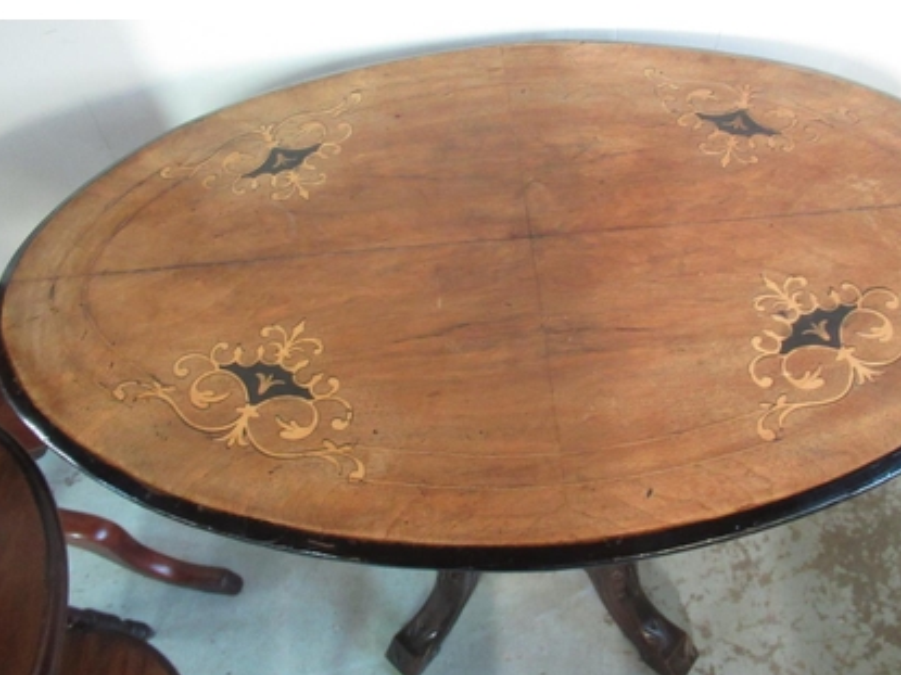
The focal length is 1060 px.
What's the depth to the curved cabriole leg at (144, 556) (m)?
1.75

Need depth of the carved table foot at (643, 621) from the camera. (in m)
1.64

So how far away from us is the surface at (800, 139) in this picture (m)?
1.46

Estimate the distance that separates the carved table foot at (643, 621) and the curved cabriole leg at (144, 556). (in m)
0.82

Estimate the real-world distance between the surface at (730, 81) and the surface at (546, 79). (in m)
0.27

